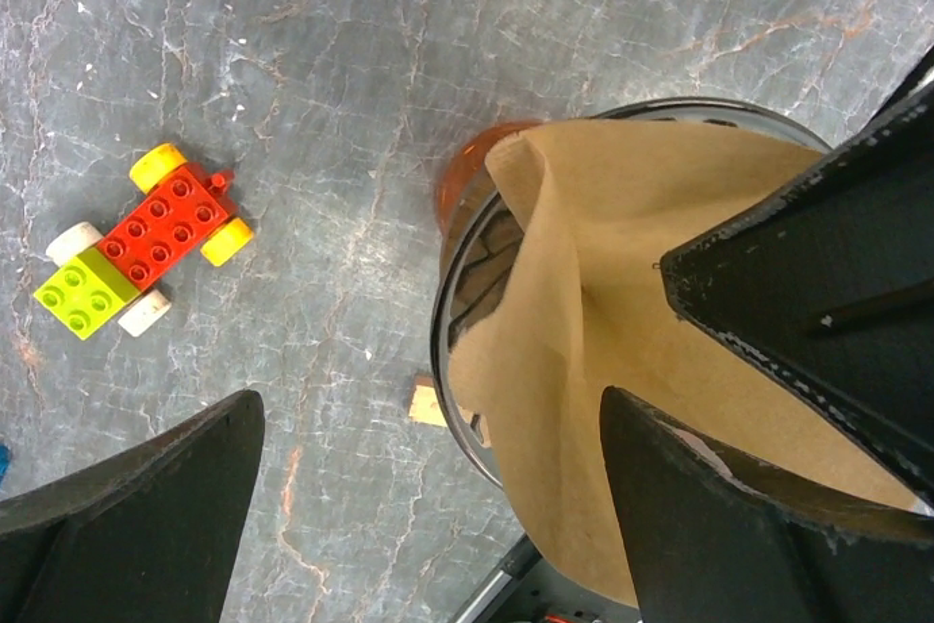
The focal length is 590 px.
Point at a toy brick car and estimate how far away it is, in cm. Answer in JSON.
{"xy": [114, 264], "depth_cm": 29.6}
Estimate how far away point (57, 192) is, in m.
0.310
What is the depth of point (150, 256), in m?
0.294
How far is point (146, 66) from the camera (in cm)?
29.0
